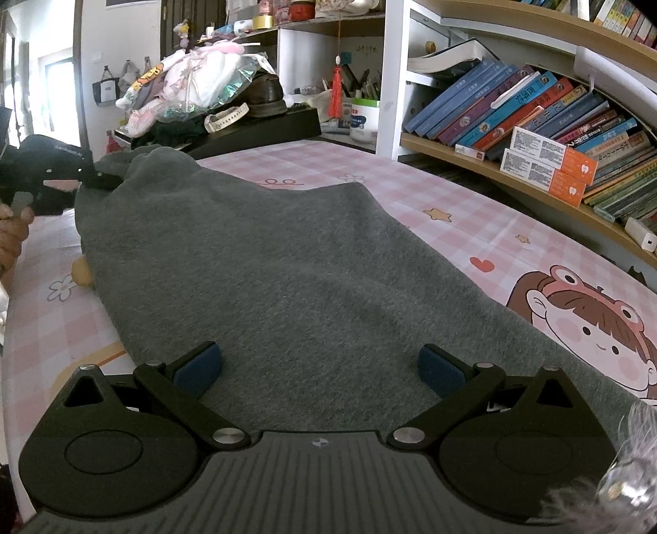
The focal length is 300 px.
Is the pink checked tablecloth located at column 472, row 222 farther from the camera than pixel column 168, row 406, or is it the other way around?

the pink checked tablecloth located at column 472, row 222

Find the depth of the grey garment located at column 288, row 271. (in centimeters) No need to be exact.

18 centimeters

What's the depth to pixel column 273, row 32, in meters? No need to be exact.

0.68 meters

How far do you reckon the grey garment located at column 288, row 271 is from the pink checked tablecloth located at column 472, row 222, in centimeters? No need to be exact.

25 centimeters

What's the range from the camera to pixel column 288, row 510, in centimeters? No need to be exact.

4 centimeters

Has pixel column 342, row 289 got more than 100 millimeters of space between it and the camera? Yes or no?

yes

